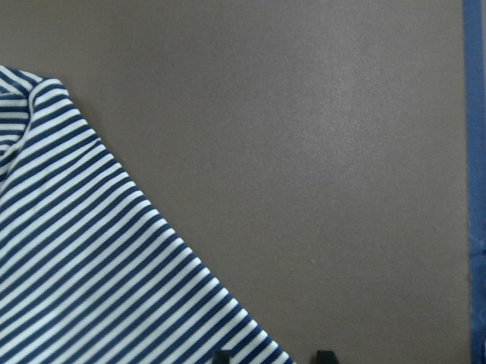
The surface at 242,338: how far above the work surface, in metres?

Its height is 0.000 m.

